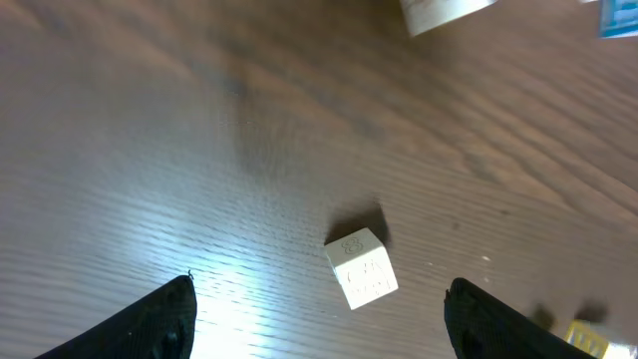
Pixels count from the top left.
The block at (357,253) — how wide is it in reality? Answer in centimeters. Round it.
3
